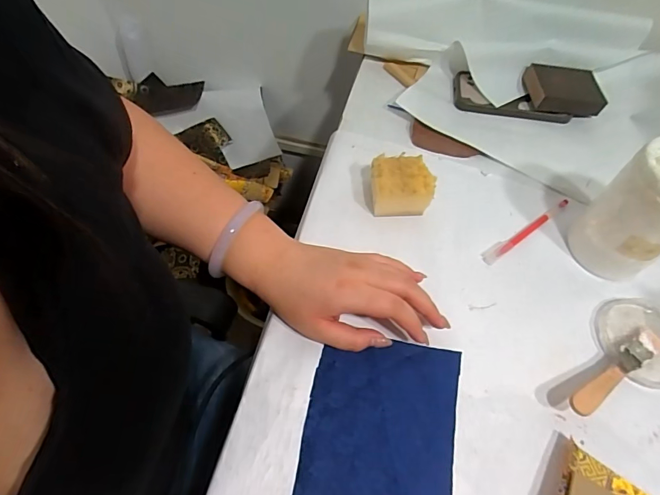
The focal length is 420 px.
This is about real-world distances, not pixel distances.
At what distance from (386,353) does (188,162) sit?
0.261 meters

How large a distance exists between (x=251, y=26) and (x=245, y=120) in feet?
0.580

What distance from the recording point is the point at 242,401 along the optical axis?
0.377 m

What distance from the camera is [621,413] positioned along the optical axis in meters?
0.380

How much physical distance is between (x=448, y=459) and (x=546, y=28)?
1.804ft

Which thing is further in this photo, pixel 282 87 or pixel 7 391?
pixel 282 87

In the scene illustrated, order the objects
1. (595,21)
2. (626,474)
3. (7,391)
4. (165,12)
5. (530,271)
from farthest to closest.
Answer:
(165,12) → (595,21) → (530,271) → (626,474) → (7,391)

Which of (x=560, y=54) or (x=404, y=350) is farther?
(x=560, y=54)

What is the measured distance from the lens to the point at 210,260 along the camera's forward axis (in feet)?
1.328

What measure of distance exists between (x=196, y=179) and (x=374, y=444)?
283mm

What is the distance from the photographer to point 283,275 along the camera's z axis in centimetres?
37.3

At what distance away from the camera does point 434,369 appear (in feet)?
1.292

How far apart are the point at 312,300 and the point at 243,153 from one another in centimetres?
58.7

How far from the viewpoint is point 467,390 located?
38.5 cm

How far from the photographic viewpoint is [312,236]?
429 millimetres

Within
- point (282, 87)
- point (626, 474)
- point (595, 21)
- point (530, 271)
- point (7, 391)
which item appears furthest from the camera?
point (282, 87)

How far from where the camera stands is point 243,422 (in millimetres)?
367

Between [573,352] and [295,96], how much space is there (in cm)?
68.9

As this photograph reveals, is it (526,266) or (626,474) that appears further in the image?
(526,266)

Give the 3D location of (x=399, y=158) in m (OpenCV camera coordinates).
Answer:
(0.078, -0.101, 0.464)

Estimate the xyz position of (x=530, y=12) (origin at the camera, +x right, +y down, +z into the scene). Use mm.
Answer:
(271, -317, 535)

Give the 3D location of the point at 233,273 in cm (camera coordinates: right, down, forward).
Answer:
(-9.0, 2.3, 40.1)

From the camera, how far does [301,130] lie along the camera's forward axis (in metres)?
0.924
